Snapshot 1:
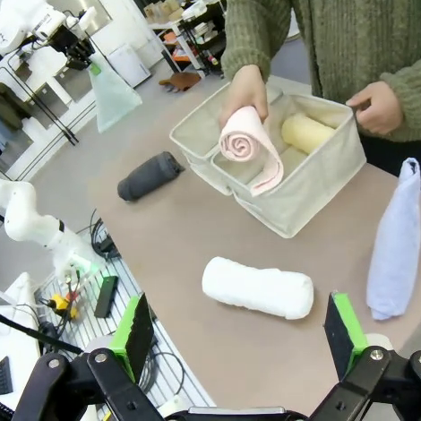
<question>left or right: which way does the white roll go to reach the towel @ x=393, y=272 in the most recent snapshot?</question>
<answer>right</answer>
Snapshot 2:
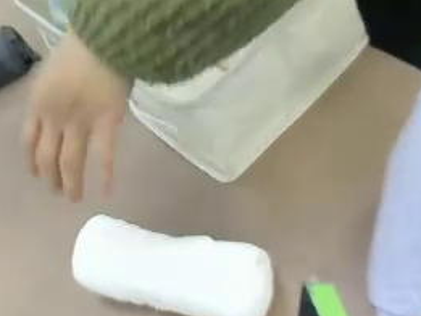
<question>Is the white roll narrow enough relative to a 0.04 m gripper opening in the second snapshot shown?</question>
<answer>no</answer>
